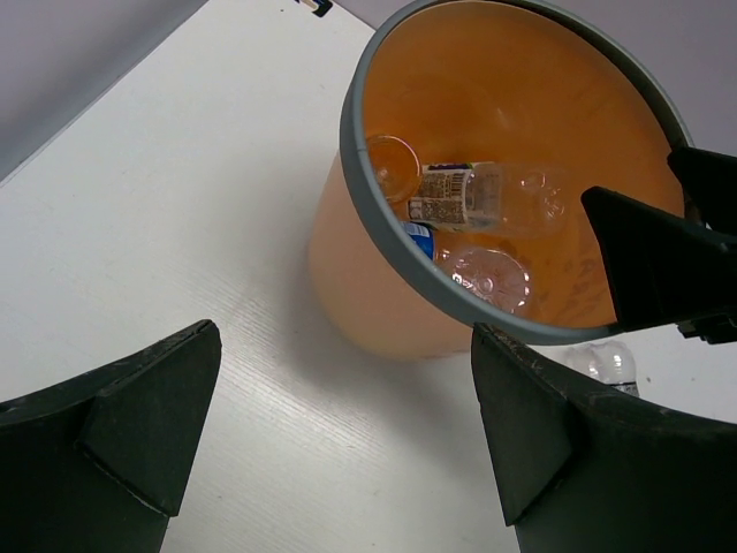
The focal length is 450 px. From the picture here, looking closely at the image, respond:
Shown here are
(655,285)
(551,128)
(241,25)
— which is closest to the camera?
(655,285)

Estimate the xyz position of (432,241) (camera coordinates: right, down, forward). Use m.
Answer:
(0.071, -0.039, 0.443)

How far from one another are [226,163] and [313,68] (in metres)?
0.173

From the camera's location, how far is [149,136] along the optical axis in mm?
470

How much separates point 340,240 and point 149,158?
0.859ft

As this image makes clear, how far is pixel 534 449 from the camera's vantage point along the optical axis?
93mm

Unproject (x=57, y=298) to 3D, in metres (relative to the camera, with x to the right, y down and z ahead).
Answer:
(-0.272, 0.016, 0.402)

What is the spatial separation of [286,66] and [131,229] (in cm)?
26.8

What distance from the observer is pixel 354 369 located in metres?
0.458

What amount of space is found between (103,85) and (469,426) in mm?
539

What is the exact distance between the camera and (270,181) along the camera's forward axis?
1.615ft

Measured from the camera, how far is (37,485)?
6.7cm

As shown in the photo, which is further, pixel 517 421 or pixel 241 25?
pixel 241 25

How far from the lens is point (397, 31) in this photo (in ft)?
0.911

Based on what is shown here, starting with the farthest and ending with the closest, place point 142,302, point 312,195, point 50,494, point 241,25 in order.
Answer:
point 241,25 → point 312,195 → point 142,302 → point 50,494

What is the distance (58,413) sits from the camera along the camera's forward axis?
0.073 meters

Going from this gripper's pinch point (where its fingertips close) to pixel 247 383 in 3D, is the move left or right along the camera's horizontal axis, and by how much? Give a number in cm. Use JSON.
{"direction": "left", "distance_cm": 10.1}

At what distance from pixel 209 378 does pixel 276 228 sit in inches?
13.86

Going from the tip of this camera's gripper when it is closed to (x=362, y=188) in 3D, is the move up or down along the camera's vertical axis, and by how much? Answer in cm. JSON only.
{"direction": "up", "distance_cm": 6.6}

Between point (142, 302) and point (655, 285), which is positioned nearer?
point (655, 285)

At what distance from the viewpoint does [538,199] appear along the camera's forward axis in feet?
1.263

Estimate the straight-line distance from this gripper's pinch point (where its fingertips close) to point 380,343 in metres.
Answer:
0.271

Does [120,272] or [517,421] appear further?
[120,272]

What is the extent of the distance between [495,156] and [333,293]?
19.5cm

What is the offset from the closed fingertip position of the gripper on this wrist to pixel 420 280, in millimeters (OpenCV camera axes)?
(38, -17, 93)

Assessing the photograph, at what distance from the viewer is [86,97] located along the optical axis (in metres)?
0.480

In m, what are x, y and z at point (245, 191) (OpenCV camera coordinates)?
(-0.121, -0.095, 0.481)
